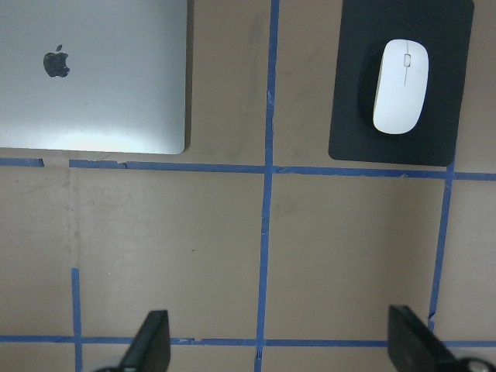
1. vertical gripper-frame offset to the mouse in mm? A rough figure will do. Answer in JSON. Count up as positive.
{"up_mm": 157}
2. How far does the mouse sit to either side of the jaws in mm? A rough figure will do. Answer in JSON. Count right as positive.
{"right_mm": 168}
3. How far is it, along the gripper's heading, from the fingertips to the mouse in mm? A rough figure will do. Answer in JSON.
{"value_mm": 280}
